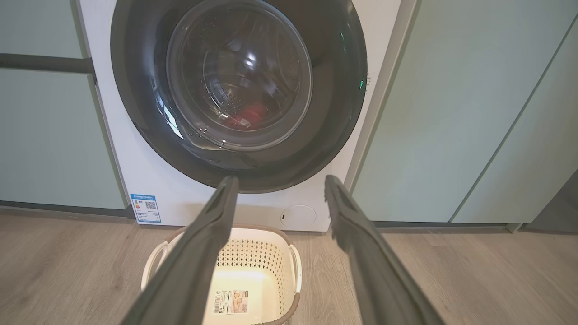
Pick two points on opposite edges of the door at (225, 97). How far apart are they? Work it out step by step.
Actual size: about 49.1 cm
Edge pixels: (120, 97), (364, 97)
Size in the image = 364 - 120 = 244 px
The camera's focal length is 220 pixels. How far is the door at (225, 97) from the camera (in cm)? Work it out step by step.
Distance = focal length * actual size / size in the image = 220 * 49.1 / 244 = 44.3 cm
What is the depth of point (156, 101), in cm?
47.7
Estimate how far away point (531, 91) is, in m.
0.557
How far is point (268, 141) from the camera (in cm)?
53.7
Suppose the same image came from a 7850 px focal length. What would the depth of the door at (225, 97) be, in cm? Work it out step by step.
Distance = focal length * actual size / size in the image = 7850 * 49.1 / 244 = 1579.7 cm
